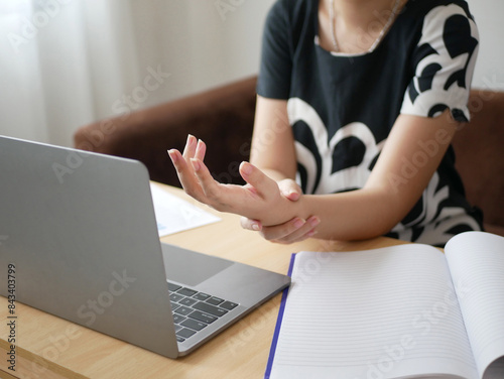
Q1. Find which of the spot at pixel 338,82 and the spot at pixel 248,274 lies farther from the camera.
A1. the spot at pixel 338,82

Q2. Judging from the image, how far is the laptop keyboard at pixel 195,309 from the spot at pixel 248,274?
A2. 12 centimetres

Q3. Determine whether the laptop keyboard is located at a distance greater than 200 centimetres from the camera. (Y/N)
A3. N

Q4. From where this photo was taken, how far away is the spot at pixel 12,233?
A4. 122 centimetres

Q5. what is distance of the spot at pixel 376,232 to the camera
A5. 145 centimetres

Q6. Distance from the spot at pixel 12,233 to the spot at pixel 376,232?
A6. 56 centimetres

